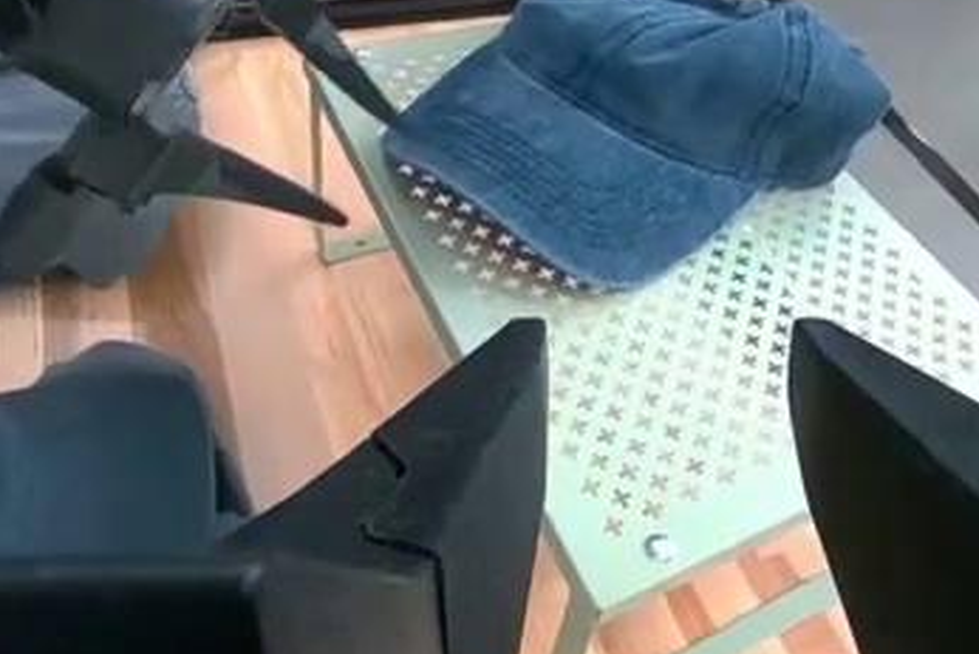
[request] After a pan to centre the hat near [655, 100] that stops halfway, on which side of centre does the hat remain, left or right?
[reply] Right.
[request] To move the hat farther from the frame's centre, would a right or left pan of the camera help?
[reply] Left.
